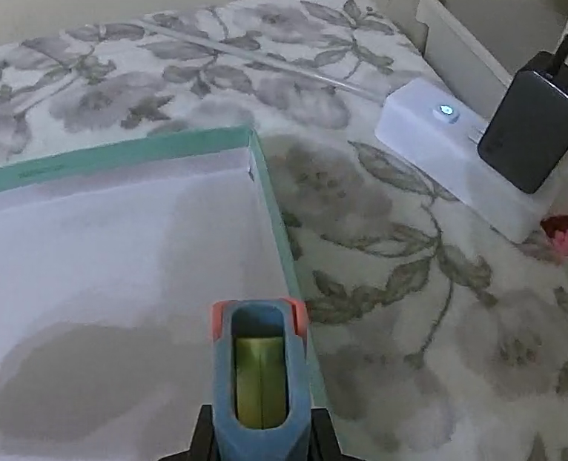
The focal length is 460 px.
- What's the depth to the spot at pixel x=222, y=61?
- 31.9cm
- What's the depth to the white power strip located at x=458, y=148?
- 24.5cm
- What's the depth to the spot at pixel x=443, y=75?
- 45.0cm
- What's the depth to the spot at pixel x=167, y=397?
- 17.4cm
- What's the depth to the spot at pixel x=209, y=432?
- 9.4cm
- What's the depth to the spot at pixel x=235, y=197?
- 23.8cm
